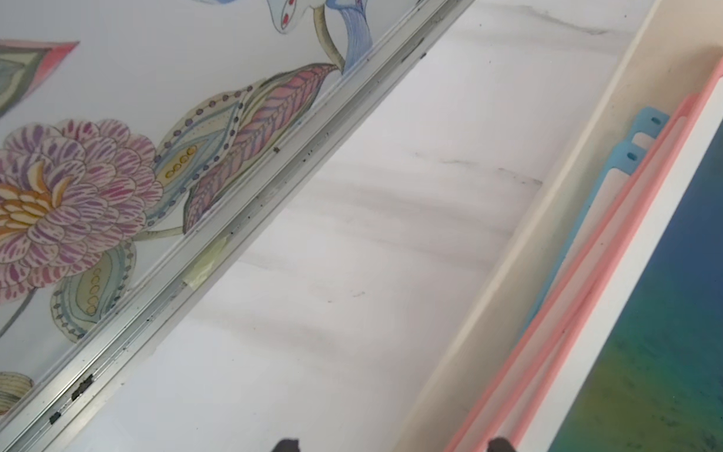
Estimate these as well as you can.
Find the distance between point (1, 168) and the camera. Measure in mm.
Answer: 155 mm or so.
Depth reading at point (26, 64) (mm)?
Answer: That's 142 mm.
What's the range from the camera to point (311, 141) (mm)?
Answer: The camera is 270 mm from point (311, 141).
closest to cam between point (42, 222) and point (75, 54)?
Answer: Point (75, 54), I think.
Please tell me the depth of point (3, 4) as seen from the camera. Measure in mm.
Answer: Point (3, 4) sits about 130 mm away.
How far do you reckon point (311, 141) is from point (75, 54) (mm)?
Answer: Looks like 137 mm.
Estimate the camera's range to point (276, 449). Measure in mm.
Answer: It's 89 mm away.
